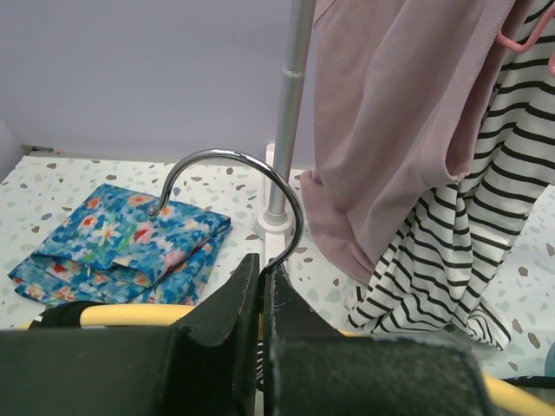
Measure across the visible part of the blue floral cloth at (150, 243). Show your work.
Real span ≈ 23.5 cm
Edge pixels: (40, 245), (221, 243)
Span in the image = √((221 - 40)² + (245 - 243)²) = 181 px
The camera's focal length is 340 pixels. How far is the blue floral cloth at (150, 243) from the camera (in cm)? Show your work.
Distance from the camera = focal length · real span / span in the image = 340 · 23.5 / 181 = 44.1 cm
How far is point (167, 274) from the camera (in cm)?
42.8
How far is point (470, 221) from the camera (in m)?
0.343
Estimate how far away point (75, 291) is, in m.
0.434
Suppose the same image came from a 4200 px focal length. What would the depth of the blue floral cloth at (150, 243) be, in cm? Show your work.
Distance from the camera = focal length · real span / span in the image = 4200 · 23.5 / 181 = 545.3 cm
